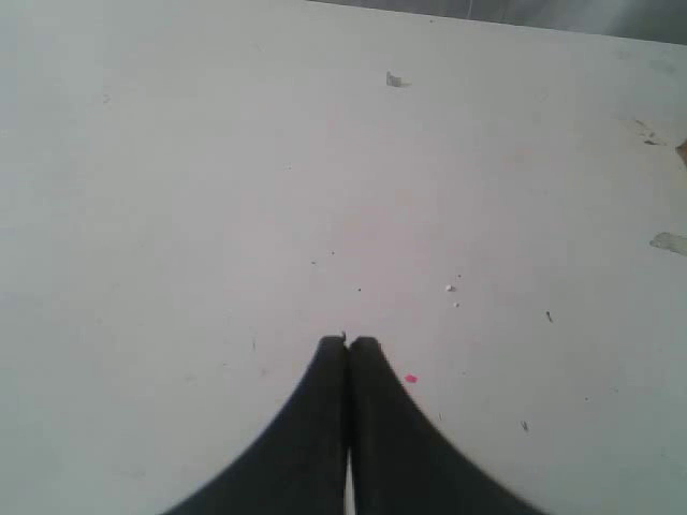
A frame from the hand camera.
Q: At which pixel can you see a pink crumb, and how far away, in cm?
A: column 410, row 378, 26.3 centimeters
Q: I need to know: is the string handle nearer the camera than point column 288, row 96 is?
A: Not in frame
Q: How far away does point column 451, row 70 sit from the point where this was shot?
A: Roughly 53.3 centimeters
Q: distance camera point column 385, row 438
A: Roughly 7.6 centimeters
